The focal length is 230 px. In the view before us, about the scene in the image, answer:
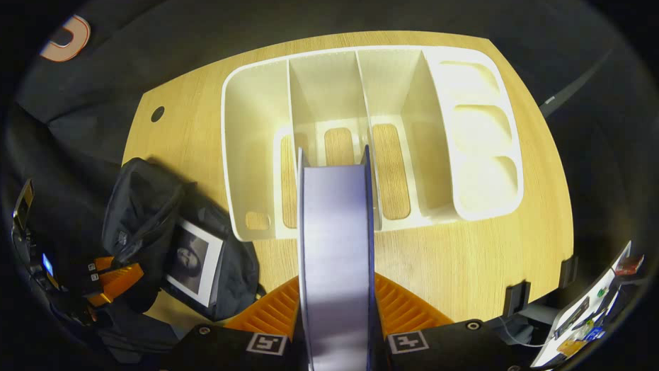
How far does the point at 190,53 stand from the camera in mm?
414

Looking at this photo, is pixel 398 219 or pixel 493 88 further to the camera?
pixel 398 219

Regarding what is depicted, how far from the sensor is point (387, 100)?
335mm

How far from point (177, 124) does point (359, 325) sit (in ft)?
1.99

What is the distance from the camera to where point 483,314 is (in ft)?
0.94

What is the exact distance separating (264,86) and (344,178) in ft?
0.78

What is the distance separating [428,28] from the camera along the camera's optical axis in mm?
406

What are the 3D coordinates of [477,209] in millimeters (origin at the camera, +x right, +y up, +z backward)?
(159, -29, -207)

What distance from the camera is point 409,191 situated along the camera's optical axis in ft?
1.15

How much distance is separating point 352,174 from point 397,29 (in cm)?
56.2

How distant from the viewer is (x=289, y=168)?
1.271 ft

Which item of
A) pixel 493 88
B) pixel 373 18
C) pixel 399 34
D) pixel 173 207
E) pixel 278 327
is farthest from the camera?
pixel 399 34

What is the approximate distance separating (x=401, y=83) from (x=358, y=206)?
0.26 m

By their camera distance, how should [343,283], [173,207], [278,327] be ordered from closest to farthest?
[278,327] < [343,283] < [173,207]

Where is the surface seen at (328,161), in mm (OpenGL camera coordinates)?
(-2, 45, -383)

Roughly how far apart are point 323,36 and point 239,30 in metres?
0.21

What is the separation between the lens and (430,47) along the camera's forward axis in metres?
0.21

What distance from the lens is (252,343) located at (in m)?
0.06

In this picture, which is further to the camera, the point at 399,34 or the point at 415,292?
the point at 399,34

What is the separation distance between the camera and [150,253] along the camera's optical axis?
10.44 inches

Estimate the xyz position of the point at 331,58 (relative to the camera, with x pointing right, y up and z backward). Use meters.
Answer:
(0.002, 0.172, -0.234)

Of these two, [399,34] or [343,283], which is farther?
[399,34]

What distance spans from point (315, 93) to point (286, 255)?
0.957 ft
